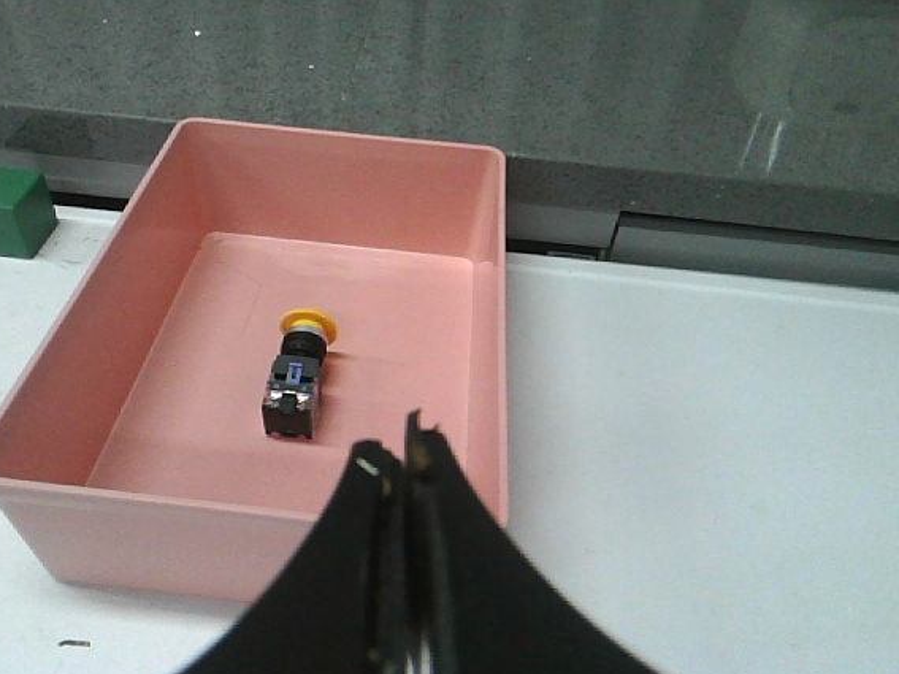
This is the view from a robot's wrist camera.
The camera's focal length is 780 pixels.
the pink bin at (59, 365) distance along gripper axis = 0.273 m
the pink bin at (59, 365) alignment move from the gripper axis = left: 0.177 m, then down: 0.114 m
